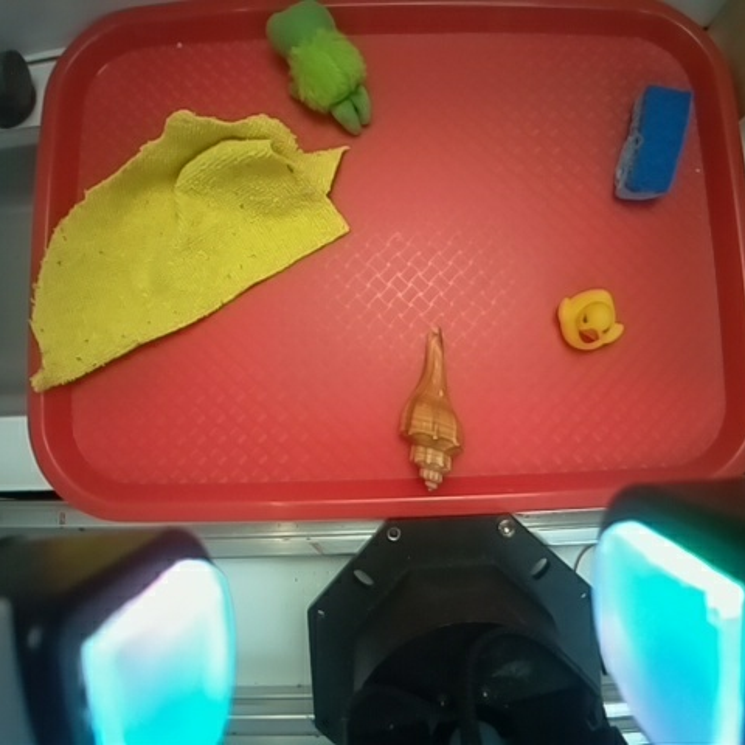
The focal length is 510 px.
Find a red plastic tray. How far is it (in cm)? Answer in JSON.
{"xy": [565, 204], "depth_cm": 31.4}
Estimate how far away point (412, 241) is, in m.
0.309
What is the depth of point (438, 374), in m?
0.296
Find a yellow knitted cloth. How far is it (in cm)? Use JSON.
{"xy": [163, 239], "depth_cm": 30.2}
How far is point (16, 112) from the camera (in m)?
0.307
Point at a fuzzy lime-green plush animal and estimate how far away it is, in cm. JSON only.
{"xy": [318, 59], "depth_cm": 28.9}
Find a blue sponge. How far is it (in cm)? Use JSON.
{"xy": [654, 140], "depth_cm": 29.1}
